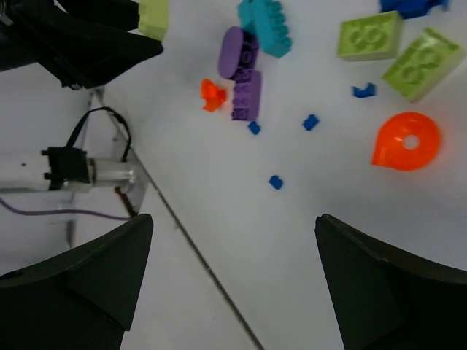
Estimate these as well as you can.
[request] With the camera held level facing north, which way from centre lies the lime green lego at (370,38), east or west?
[reply] east
[request] To slide the lime green brick at (432,56) away from the centre of the photo, which side of it should you push on, right or left?
[reply] left
[request] Would it be incorrect to say the lime green brick at (432,56) sits farther from the lens than the purple brick at (246,90)?
[reply] yes
[request] If I exchange the positions of the purple brick at (246,90) and the lime green brick at (432,56), which way does the purple brick at (246,90) travel in this photo, left or right?
[reply] right
[request] If this photo were flipped vertically, which side of the lime green lego at (370,38) would the purple brick at (246,90) appear on, left or right?
[reply] left
